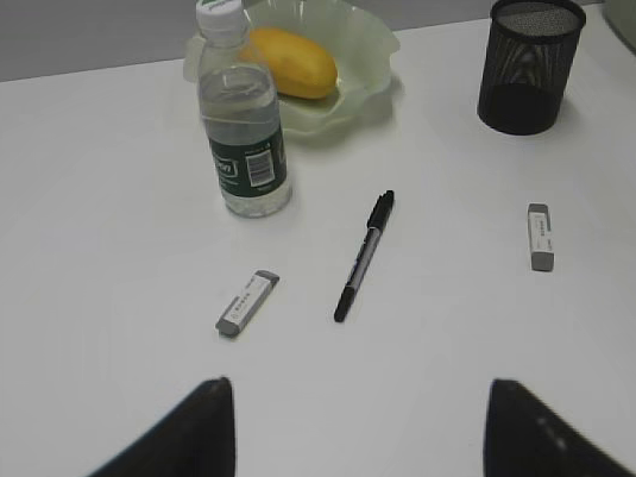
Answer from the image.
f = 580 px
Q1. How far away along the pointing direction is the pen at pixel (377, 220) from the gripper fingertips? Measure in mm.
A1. approximately 359 mm

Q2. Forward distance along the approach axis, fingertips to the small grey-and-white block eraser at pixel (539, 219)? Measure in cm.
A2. approximately 35.2 cm

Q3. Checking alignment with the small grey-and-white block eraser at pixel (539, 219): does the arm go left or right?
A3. right

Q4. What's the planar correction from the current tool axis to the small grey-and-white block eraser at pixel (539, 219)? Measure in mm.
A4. right: 151 mm, down: 63 mm

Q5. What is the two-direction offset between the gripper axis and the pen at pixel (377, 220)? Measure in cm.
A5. right: 2.2 cm, down: 6.6 cm

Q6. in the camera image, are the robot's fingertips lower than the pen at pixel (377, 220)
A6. yes

